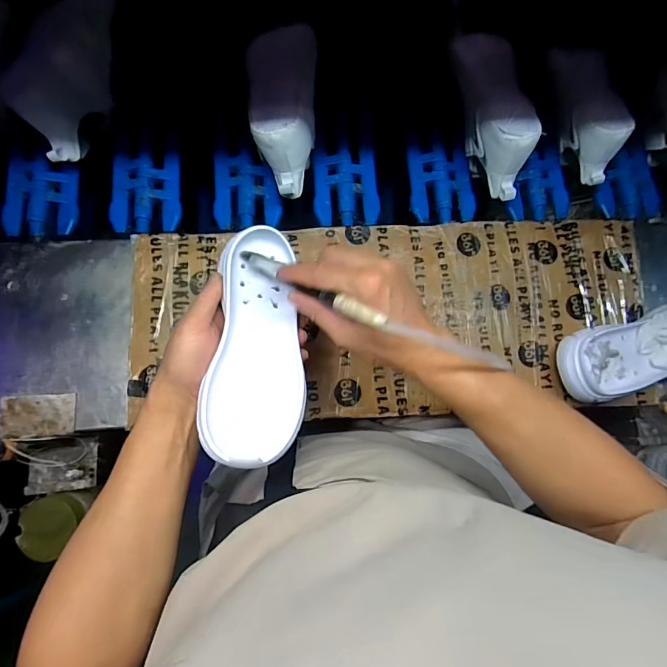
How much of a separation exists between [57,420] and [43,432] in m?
0.02

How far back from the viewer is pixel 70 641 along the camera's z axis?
0.984 feet

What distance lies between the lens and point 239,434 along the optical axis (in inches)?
13.41

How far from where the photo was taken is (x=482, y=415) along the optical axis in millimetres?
352

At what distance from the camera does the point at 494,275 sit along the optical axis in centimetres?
54.5

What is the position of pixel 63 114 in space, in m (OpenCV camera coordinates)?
(-0.339, -0.274, 0.520)

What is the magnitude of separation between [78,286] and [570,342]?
2.034 feet

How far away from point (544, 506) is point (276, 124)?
0.48 metres

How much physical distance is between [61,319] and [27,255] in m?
0.10

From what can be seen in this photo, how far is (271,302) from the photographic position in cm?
41.0

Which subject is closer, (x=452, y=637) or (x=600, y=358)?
(x=452, y=637)

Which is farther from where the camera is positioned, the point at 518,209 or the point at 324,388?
the point at 518,209

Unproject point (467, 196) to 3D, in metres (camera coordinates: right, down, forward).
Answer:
(0.196, -0.200, 0.606)

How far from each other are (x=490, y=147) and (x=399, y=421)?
15.76 inches

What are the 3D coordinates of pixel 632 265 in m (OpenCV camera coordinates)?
(0.408, -0.092, 0.565)

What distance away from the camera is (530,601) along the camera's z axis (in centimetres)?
17.8

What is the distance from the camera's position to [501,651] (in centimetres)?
16.2

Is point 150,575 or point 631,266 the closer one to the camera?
point 150,575

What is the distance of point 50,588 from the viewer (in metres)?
0.32

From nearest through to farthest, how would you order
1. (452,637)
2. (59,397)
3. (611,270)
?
(452,637)
(59,397)
(611,270)

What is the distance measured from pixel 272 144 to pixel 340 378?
29.3 cm

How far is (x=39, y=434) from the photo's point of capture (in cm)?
48.7

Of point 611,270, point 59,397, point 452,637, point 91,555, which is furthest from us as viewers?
point 611,270
